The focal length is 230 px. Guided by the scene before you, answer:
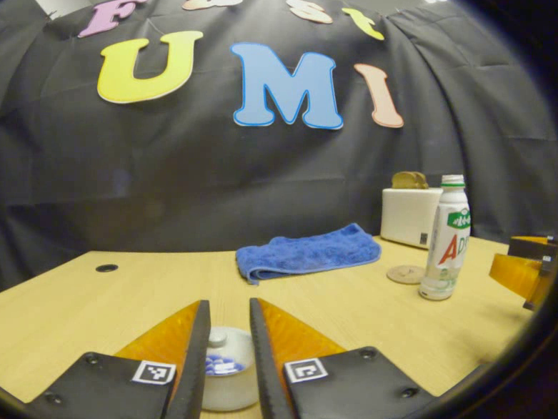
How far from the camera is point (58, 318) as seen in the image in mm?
188

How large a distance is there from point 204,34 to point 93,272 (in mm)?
883

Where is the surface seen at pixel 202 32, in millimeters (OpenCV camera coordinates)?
(-209, -680, 523)

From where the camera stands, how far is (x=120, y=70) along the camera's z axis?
1.504 ft

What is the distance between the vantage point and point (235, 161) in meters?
0.587

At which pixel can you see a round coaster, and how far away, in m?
(405, 273), 0.395 m

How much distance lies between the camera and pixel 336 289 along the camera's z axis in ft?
1.251

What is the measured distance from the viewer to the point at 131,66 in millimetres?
468

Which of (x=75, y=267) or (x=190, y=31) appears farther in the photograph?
(x=190, y=31)

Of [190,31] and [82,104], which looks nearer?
[82,104]

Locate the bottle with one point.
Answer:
(446,241)

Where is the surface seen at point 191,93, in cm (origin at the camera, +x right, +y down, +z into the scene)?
(-22.8, -37.0, 53.4)

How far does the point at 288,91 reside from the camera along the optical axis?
612 mm

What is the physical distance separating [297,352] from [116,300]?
37.7 centimetres

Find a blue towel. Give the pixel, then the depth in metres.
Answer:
[309,254], 0.511 metres

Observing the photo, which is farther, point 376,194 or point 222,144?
point 376,194

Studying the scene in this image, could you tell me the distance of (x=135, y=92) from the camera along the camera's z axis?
484mm

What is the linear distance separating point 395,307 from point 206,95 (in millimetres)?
694

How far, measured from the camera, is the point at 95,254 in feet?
1.675

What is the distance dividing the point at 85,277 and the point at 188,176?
1.291 ft
